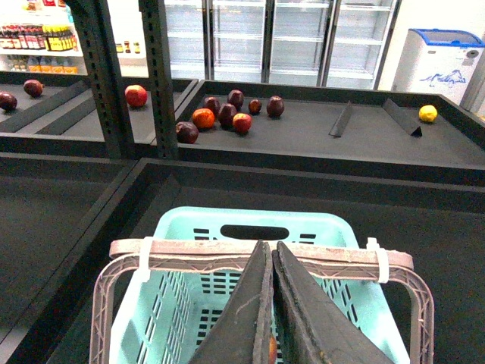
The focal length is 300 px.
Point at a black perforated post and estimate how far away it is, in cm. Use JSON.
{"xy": [89, 13], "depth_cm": 65.4}
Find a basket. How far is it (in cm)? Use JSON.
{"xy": [167, 314], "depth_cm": 42.6}
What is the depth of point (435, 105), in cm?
154.9
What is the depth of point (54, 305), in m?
0.484
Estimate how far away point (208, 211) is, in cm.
46.9
